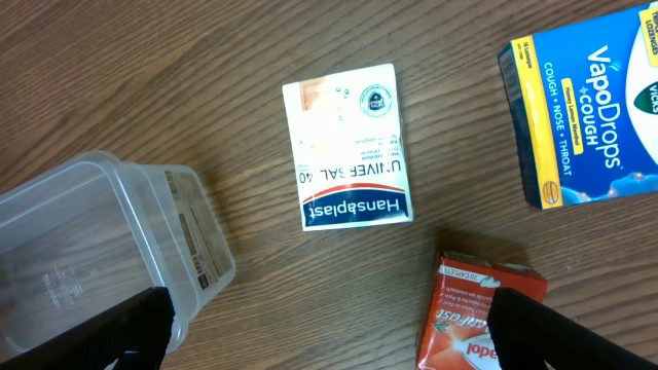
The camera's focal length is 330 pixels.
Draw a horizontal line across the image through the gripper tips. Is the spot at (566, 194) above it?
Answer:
Yes.
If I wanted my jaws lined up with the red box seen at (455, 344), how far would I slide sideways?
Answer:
Should be 9.1 cm right.
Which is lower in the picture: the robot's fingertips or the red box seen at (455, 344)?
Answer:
In the picture, the red box seen at (455, 344) appears lower than the robot's fingertips.
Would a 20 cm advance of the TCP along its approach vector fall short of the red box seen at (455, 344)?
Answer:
no
